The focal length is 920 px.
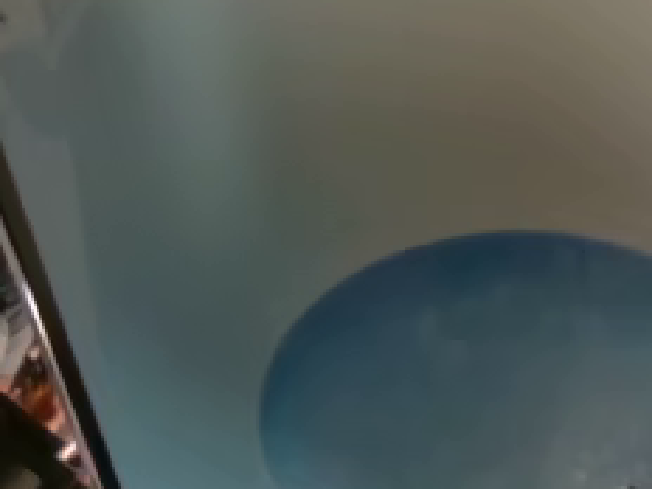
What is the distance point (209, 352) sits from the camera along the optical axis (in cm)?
7.5

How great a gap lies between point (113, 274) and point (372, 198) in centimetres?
2.1

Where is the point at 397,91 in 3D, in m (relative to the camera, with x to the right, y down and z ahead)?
(0.005, -0.010, 0.062)

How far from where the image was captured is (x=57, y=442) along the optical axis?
50.2cm

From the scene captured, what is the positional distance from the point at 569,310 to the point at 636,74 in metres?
0.019

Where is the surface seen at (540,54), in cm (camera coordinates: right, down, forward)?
(1.4, -1.2, 5.9)

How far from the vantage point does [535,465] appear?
74 millimetres

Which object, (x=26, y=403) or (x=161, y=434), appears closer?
(x=161, y=434)

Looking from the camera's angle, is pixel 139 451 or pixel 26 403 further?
pixel 26 403

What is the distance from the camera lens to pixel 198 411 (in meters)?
0.077

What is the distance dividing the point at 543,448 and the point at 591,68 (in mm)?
32

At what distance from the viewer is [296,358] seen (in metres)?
0.073

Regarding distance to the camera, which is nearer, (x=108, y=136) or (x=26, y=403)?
(x=108, y=136)

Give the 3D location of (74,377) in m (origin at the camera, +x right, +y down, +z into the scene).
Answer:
(-0.020, 0.011, 0.078)

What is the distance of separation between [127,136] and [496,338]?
1.18 inches

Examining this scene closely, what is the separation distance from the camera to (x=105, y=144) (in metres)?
0.068

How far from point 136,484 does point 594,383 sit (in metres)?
0.040

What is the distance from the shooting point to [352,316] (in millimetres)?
71

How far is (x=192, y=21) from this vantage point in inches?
2.48

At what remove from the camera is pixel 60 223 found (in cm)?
7.2
